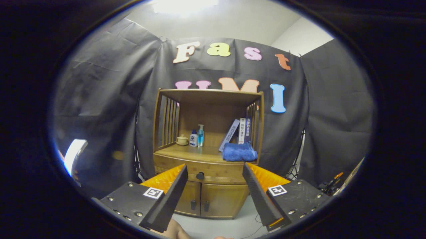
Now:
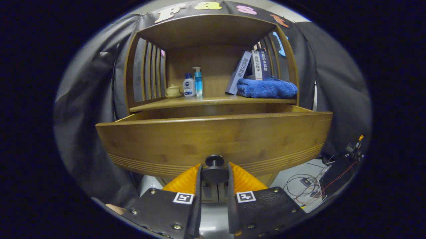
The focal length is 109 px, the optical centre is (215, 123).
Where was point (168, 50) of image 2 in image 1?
[182, 102]
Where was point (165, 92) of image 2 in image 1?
[176, 139]
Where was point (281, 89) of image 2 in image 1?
[244, 157]
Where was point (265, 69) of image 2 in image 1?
[247, 135]
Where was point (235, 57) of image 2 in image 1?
[231, 117]
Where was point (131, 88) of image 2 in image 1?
[156, 139]
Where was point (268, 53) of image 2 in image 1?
[252, 121]
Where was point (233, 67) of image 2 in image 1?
[228, 126]
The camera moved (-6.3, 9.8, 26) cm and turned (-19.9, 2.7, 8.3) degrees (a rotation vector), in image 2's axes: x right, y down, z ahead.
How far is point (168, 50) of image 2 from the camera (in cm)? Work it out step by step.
Same point in image 1: (182, 102)
Lens distortion: too large to triangulate
Depth by eye ≈ 48.4 cm
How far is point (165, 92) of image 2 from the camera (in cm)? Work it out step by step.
Same point in image 1: (176, 139)
Lens distortion: too large to triangulate
Depth by eye ≈ 54.6 cm
